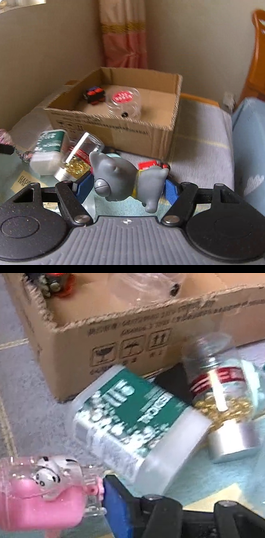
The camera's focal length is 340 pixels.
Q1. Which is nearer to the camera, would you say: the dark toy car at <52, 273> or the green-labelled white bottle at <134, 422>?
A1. green-labelled white bottle

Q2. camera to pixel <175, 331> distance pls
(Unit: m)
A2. 0.270

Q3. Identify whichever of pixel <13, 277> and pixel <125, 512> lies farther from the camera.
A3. pixel <13, 277>

